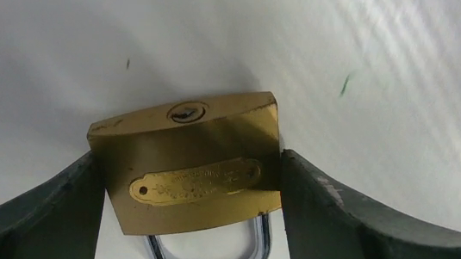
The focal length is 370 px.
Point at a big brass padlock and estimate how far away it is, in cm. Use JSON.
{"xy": [188, 153], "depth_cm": 12.7}
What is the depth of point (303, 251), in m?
0.11
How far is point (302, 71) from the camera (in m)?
0.14
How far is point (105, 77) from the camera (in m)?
0.14
